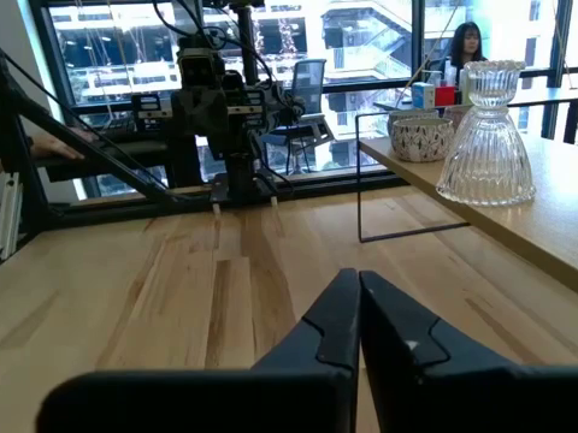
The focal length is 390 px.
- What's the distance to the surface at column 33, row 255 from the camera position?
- Around 24.8 inches.
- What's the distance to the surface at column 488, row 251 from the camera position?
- Around 19.3 inches.
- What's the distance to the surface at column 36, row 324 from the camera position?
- Around 17.7 inches.
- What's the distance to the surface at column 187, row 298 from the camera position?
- Around 18.3 inches.
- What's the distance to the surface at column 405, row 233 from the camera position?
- Around 22.3 inches.
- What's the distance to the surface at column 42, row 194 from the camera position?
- Around 28.4 inches.
